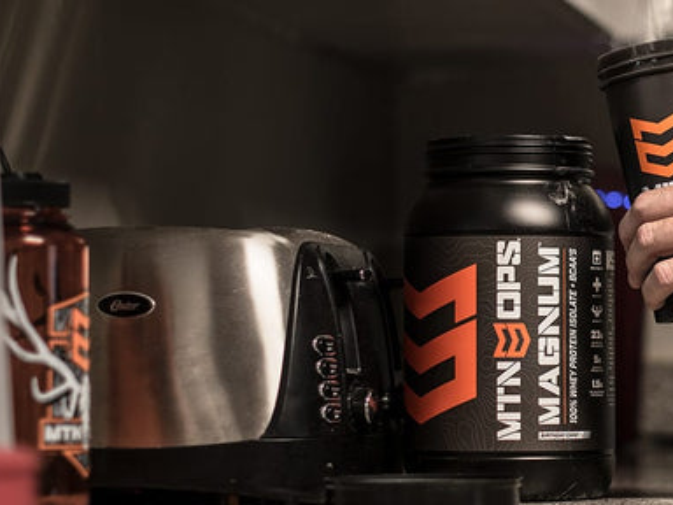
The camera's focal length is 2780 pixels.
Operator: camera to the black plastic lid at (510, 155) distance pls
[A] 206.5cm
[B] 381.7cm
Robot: A
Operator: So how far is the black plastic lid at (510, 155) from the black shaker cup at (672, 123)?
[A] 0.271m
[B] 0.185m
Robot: B
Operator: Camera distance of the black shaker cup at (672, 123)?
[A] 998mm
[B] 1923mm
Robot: B
